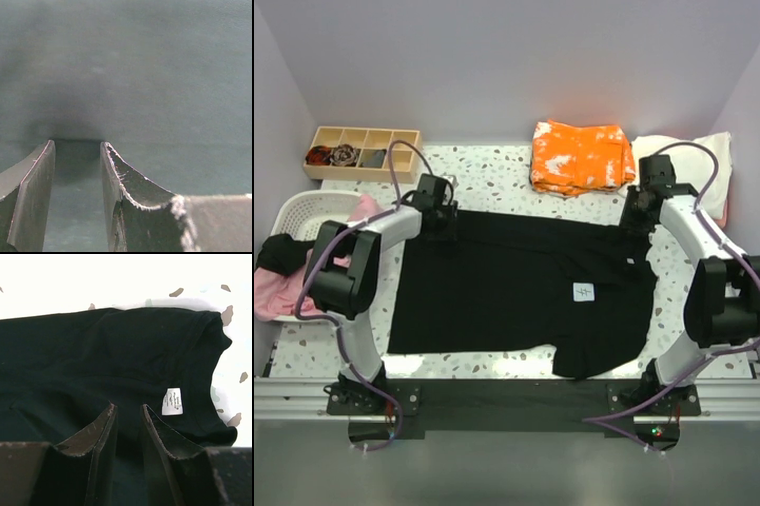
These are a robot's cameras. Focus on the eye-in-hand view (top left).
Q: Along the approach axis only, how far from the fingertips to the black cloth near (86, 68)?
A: around 33 millimeters
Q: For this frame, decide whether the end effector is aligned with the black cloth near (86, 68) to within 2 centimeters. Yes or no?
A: no
